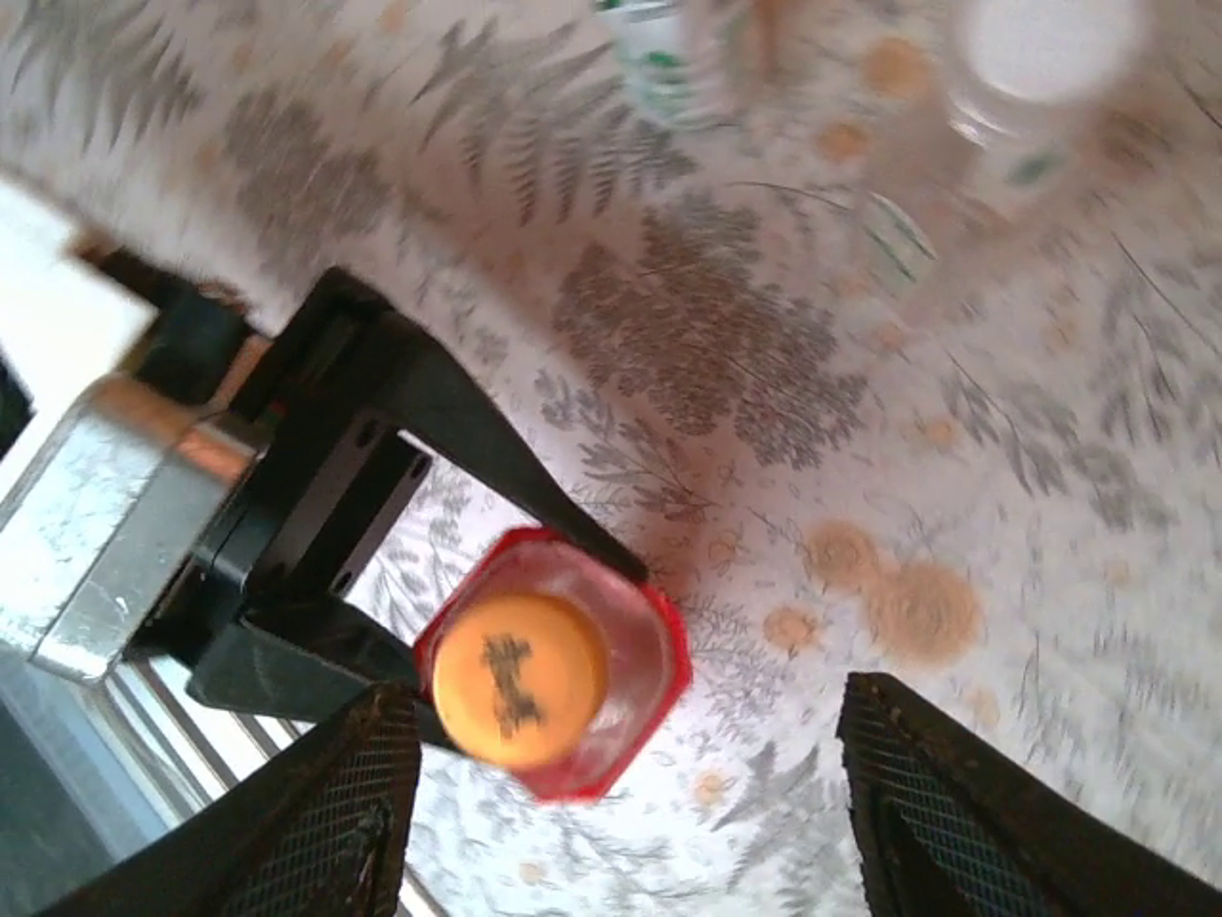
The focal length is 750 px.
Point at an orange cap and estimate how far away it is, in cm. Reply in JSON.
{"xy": [520, 663], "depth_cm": 12.5}
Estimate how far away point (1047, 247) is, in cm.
31.2
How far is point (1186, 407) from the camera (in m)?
0.297
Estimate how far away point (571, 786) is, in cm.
16.8
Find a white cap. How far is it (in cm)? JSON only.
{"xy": [1041, 52], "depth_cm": 16.7}
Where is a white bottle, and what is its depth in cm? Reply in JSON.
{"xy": [982, 153], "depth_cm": 19.6}
